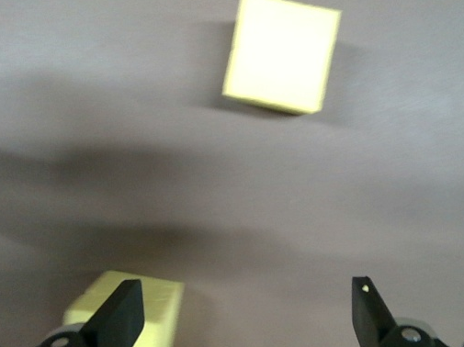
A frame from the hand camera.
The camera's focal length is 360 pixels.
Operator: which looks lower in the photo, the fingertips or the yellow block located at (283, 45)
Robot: the fingertips
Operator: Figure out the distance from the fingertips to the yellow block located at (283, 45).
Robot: approximately 14.0 centimetres
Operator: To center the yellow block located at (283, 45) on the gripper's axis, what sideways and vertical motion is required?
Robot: 1.8 centimetres to the right, 11.9 centimetres up
